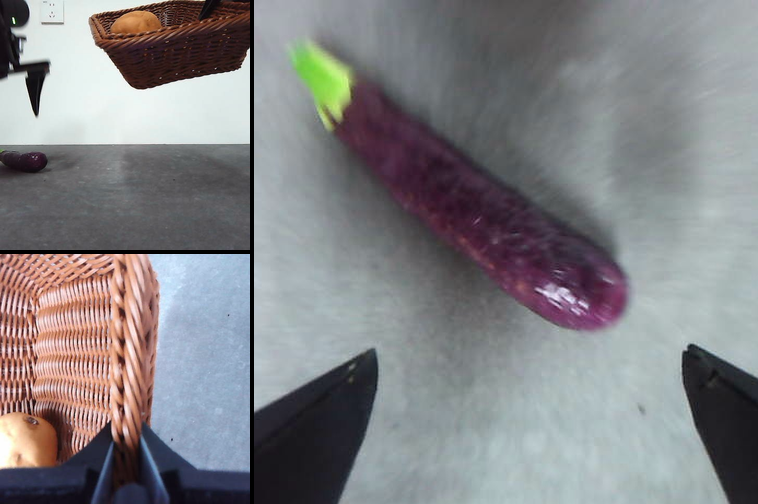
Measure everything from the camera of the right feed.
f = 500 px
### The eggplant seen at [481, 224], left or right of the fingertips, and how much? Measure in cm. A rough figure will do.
left 2

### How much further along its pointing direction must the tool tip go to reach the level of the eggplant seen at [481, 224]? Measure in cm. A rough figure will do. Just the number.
9

